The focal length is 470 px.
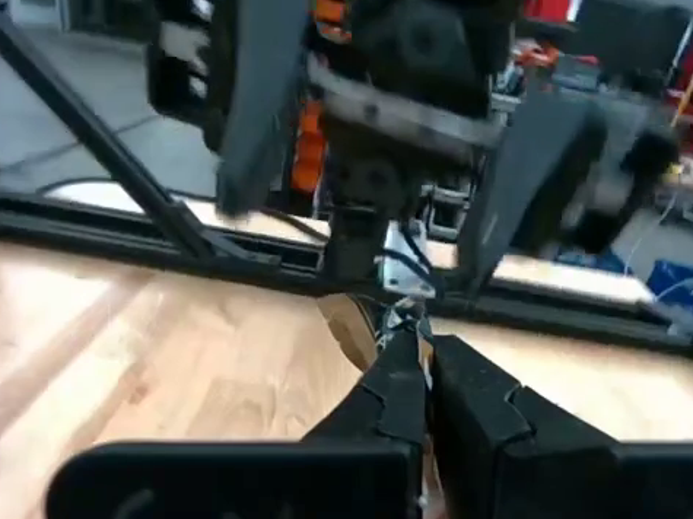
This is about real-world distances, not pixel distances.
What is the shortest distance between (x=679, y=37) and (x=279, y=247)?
408.5 cm

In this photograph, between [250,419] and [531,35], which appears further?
[531,35]

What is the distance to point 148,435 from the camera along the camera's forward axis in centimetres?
27.7

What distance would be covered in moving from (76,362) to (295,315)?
161 mm

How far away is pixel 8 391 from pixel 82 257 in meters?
0.169

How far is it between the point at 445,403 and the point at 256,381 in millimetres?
266

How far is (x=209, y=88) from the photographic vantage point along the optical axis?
0.546 feet

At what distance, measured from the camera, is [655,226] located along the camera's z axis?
3.313m

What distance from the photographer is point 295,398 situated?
0.318 meters

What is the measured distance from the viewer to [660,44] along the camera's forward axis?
3276 mm

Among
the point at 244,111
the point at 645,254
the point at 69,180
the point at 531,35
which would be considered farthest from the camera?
the point at 645,254

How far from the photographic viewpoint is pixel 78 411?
28.4cm

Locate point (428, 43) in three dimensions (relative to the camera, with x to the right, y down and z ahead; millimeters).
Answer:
(28, -73, 157)

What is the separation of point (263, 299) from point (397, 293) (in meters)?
0.120

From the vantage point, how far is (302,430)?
29.5 centimetres

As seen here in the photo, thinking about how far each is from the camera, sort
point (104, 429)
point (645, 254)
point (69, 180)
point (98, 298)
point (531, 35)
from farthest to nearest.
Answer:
point (645, 254) → point (531, 35) → point (69, 180) → point (98, 298) → point (104, 429)

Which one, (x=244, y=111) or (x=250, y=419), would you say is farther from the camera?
(x=250, y=419)

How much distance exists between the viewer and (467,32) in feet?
0.514

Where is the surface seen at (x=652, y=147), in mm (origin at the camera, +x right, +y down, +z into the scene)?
(103, -38, 150)

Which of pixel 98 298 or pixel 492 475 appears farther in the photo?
pixel 98 298

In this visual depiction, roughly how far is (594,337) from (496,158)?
1.243 feet

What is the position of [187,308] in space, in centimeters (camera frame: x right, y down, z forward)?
(-12.8, 4.0, 39.1)

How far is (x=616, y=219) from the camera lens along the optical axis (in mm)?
164
